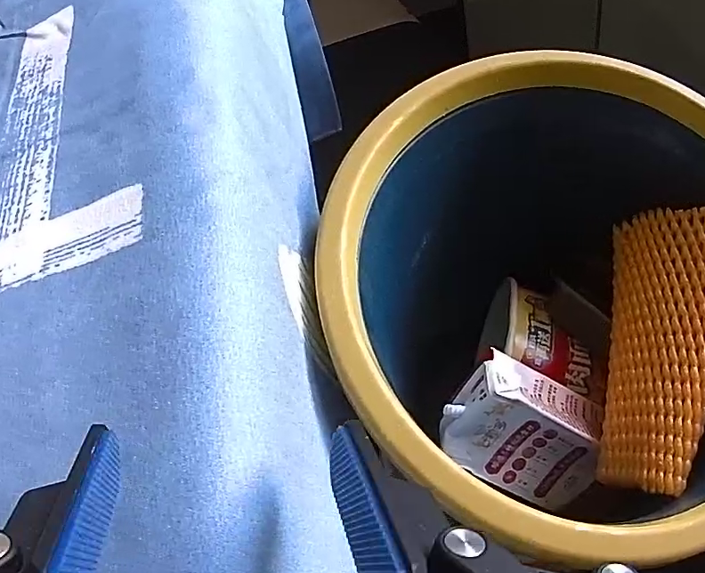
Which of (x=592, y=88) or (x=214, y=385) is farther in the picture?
(x=592, y=88)

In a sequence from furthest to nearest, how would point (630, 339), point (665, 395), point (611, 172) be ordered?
1. point (611, 172)
2. point (630, 339)
3. point (665, 395)

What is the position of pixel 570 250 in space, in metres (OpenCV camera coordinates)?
(0.138, -0.023, 0.325)

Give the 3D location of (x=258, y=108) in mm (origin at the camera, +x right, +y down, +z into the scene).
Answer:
(-39, -79, 233)

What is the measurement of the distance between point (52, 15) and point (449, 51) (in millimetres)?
1162

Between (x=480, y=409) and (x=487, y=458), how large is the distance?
33 mm

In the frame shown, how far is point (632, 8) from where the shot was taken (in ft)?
1.734

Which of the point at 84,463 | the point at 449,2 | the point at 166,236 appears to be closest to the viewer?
the point at 84,463

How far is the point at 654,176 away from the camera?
0.263 meters

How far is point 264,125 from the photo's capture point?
0.763 ft

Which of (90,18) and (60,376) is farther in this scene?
(90,18)

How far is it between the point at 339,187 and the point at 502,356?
0.396 ft

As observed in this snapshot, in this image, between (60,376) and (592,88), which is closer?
(60,376)

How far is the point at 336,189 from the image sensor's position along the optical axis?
0.743 feet

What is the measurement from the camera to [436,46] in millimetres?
1292

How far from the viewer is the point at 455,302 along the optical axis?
33.2 centimetres

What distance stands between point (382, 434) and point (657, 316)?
0.161 m

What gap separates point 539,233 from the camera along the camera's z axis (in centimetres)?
32.4

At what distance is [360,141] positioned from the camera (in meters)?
0.239

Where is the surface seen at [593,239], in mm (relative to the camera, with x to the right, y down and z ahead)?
(150, -29, 314)

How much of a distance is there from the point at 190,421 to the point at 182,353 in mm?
20

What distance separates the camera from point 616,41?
0.593m

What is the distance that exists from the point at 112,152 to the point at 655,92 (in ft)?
0.858
